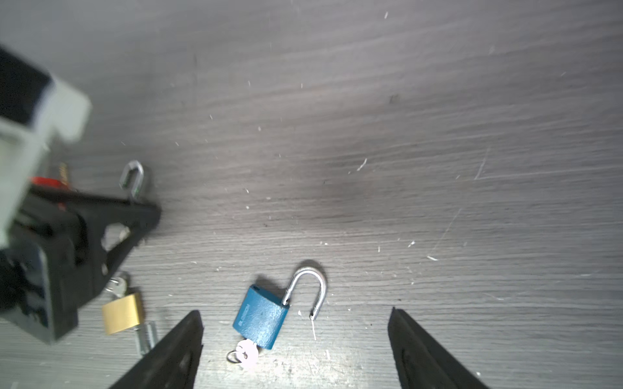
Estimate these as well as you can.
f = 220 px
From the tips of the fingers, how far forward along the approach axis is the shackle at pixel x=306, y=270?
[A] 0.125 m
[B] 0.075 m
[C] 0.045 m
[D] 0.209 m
[B] 0.075 m
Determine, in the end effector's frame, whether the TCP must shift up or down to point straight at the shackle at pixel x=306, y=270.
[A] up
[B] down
[B] down
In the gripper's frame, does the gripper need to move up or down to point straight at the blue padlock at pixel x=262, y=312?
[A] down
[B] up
[A] down
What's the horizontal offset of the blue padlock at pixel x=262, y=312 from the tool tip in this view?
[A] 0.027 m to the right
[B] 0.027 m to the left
[B] 0.027 m to the left
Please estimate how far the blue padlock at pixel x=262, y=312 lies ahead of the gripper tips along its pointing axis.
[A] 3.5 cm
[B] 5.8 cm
[B] 5.8 cm
